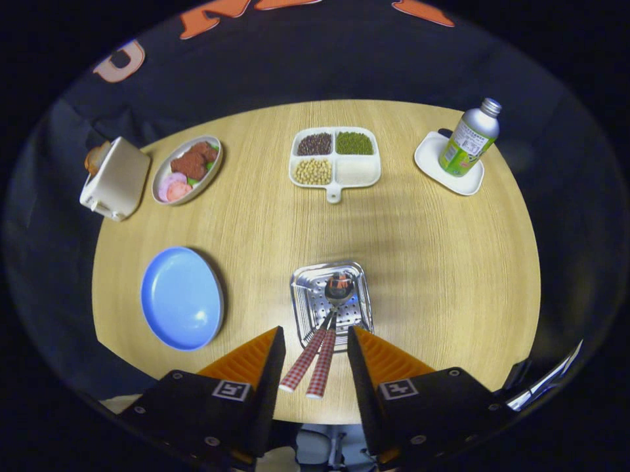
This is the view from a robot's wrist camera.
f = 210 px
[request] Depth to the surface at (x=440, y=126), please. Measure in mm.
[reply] 373 millimetres.
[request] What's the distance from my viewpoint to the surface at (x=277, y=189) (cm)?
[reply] 36.5 centimetres.
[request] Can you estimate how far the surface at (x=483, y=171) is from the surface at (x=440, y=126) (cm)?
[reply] 16.7 centimetres.
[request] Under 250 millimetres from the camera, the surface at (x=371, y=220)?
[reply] No.
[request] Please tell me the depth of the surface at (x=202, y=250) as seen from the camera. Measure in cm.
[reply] 34.8 centimetres.
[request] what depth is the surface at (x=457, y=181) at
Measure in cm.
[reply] 31.6 centimetres.
